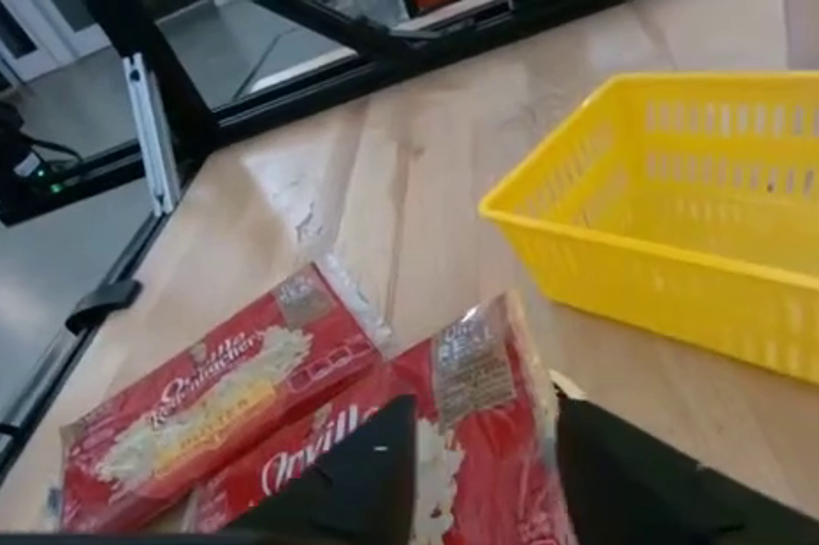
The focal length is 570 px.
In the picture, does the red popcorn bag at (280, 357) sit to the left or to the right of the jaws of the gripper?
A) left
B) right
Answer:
A)
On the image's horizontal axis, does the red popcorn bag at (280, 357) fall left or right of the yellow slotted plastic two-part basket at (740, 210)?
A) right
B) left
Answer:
B)
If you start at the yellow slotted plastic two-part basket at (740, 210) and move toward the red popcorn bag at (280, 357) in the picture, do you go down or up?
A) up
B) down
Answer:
B)
